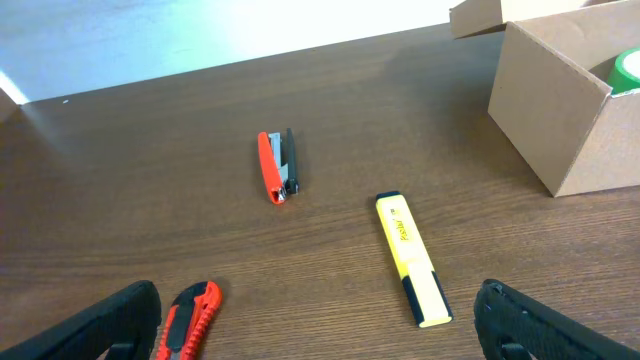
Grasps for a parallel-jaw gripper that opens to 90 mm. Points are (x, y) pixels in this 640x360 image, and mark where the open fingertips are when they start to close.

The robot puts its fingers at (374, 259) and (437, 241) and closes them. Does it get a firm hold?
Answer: Yes

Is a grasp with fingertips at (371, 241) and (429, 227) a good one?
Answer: Yes

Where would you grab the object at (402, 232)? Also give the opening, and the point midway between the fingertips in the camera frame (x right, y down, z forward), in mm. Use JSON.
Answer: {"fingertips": [[378, 257], [435, 245]], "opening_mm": 46, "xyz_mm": [68, 55, 254]}

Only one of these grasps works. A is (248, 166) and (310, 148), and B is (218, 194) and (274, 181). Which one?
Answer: A

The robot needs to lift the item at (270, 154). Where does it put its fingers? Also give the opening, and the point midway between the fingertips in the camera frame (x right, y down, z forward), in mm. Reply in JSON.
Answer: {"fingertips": [[253, 173], [307, 160]], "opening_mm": 59, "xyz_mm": [-42, -15, 349]}

